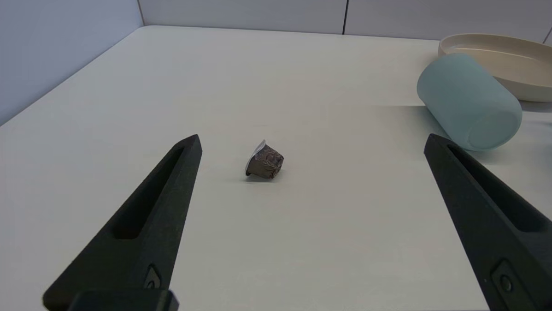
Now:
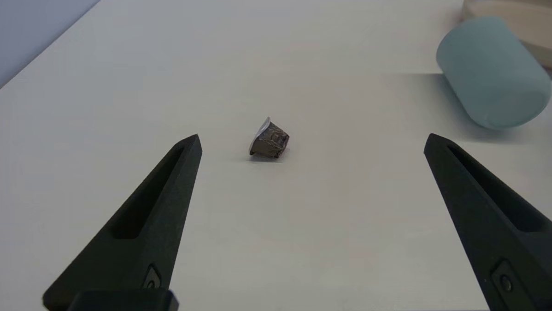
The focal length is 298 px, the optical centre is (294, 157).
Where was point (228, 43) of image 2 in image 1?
[225, 80]
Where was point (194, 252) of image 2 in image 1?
[190, 266]
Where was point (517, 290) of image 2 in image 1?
on the gripper
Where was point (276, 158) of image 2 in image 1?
[271, 179]
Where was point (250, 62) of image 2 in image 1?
[246, 96]
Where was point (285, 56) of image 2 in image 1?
[278, 91]
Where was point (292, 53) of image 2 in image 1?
[284, 88]
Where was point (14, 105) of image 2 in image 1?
[15, 133]
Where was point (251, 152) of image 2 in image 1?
[247, 173]
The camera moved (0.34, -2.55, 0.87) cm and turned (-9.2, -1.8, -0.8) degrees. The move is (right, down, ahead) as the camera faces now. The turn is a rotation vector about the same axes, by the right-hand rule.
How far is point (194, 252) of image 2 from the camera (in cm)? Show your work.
Same point in image 1: (190, 266)
Lens distortion: small
Corrected for the turn = (190, 266) rotated by (9.2, 1.8, 0.8) degrees = (204, 212)
Disparity in y = 212 - 252 = -40 px
Pixels from centre = 212 - 157 = 55 px
Depth = (focal length * move down - pixels from centre * move ahead) / disparity = (298 * (-2.55) - 55 * 0.87) / (-40) = (-759.9 - 47.85) / (-40) = -807.75 / (-40) = 20.2 cm
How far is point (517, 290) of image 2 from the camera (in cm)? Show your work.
Same point in image 1: it moves with the camera, so can't triangulate
Estimated depth ≈ 7.0 cm
